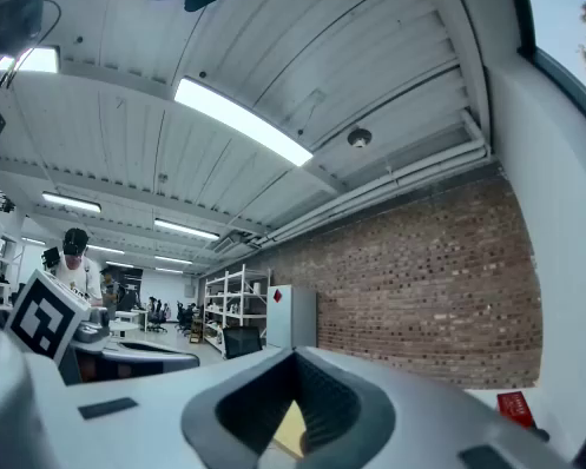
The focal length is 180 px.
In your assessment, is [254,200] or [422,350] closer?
[422,350]

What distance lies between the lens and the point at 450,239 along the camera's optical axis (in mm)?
1438

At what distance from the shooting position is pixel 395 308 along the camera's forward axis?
167.0 cm

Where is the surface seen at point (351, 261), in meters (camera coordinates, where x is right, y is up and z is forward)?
(0.785, -0.344, 2.276)

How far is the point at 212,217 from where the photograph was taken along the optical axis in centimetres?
302.3

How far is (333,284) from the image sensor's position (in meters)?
2.395

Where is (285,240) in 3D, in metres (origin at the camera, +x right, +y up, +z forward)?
(-0.140, -0.126, 3.501)

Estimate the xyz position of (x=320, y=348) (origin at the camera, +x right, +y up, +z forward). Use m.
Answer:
(0.386, -1.619, 2.215)

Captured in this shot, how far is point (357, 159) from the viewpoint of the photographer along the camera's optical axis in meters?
1.990

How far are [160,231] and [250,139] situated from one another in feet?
12.085

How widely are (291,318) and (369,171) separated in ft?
6.930

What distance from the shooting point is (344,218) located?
2559 millimetres

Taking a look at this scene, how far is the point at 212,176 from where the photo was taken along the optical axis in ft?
7.415

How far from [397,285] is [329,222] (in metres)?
1.399

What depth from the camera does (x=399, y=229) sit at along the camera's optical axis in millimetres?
1905

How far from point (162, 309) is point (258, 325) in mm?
3861

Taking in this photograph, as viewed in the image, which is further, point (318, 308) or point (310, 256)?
point (310, 256)

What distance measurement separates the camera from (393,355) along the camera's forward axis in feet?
4.924

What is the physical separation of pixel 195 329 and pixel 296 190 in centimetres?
466.7

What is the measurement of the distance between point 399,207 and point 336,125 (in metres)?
1.182

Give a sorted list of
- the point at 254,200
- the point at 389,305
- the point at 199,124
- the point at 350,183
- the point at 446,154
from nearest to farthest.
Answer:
the point at 446,154
the point at 199,124
the point at 389,305
the point at 350,183
the point at 254,200

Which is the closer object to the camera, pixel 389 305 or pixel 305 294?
pixel 389 305

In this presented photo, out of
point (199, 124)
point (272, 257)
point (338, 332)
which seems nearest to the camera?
point (199, 124)
